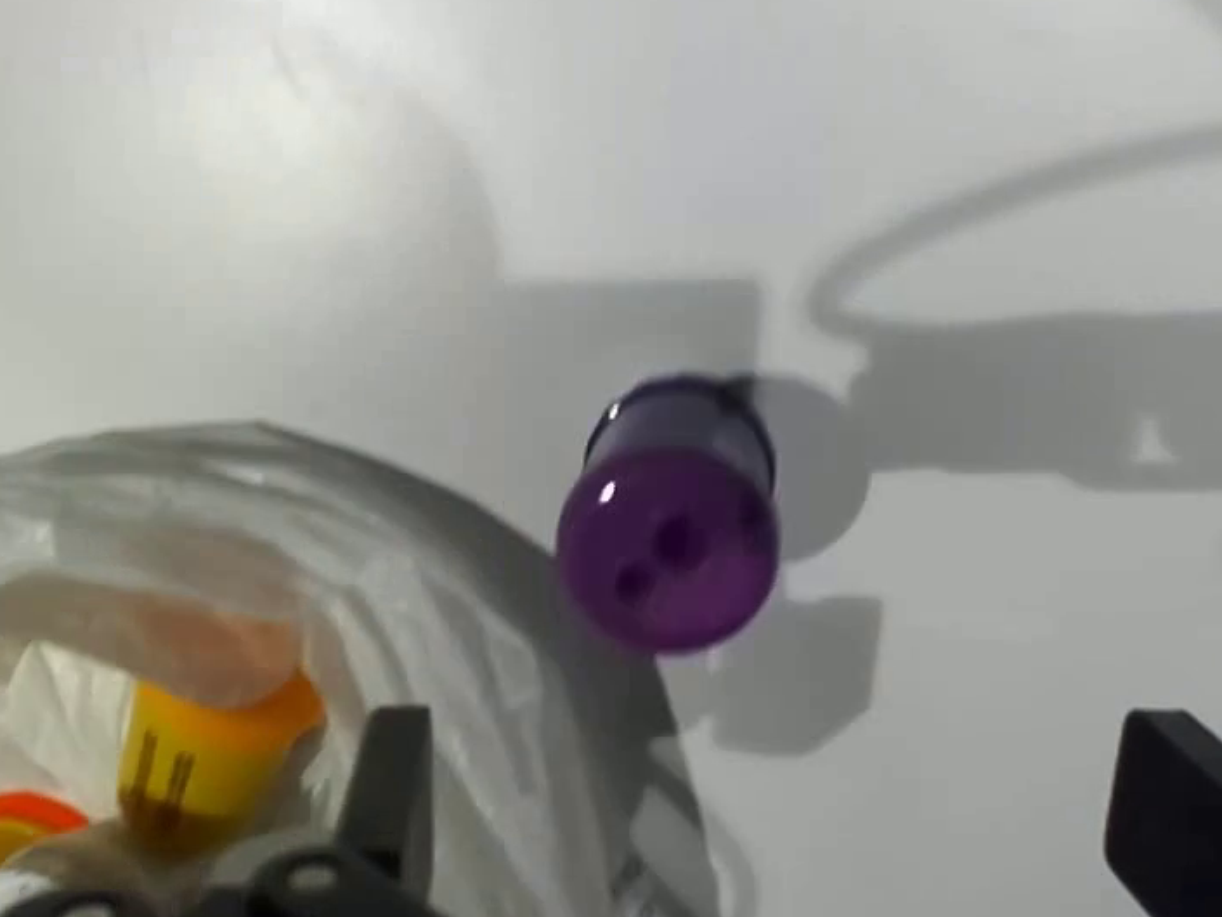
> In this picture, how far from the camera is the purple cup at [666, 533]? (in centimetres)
~25.1 cm
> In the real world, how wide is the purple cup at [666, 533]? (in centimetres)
~4.2 cm
